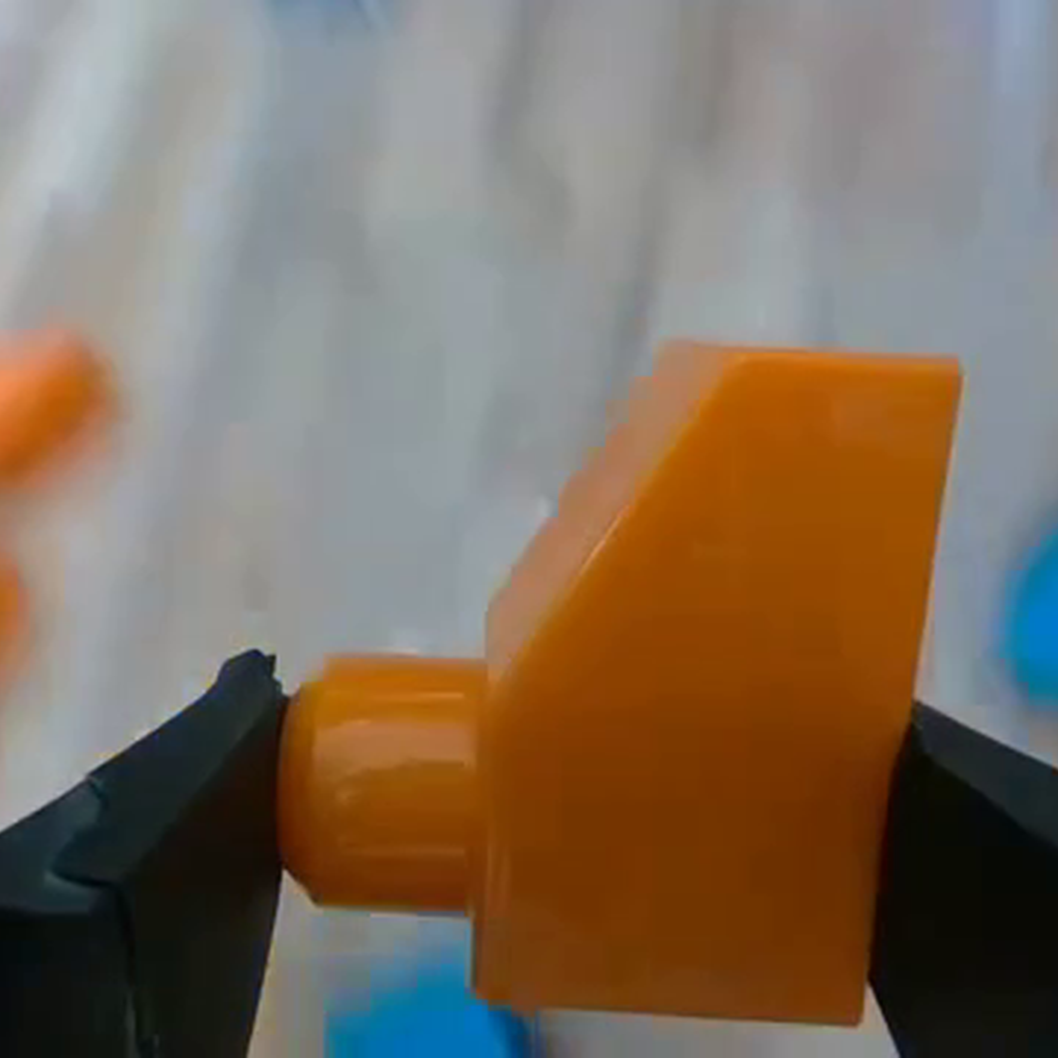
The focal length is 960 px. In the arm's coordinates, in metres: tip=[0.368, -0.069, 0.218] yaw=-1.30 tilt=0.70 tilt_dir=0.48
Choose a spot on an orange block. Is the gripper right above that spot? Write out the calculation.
Orange block: pixel (703, 677)
Where the gripper would land: (560, 704)
Offset right in the picture ≈ 0.014 m
Offset up in the picture ≈ -0.001 m
Picture right, in the arm's axes = (cos(yaw), sin(yaw)) = (cos(-1.30), sin(-1.30)) = (0.267, -0.964)
Picture up, in the arm's axes = (-sin(yaw), cos(yaw)) = (0.964, 0.267)
Move = offset right × picture right + offset up × picture up = 0.014 × (0.267, -0.964) + (-0.001) × (0.964, 0.267) = (0.003, -0.014) m
New position = tip + move = (0.368, -0.069) + (0.003, -0.014) = (0.371, -0.083) m
Length of the move = √(0.003² + (-0.014)²) = 0.014 m
Lined up (within 0.02 m)? 0.014 < 0.02, so yes
